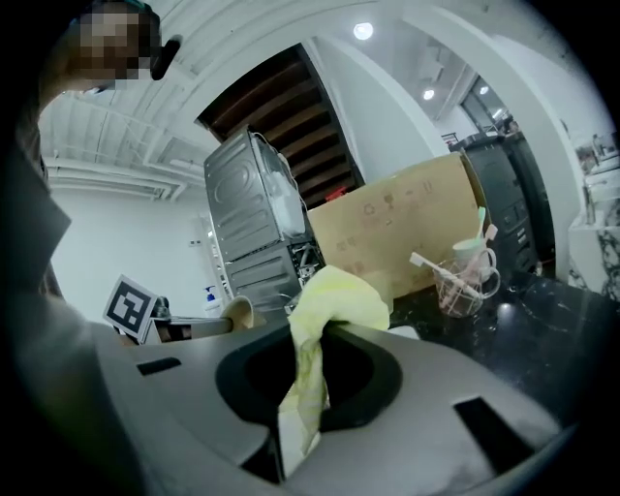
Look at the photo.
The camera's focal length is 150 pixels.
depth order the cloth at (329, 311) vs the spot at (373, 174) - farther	The spot at (373, 174).
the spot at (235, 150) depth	79 centimeters.
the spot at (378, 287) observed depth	30 centimeters.
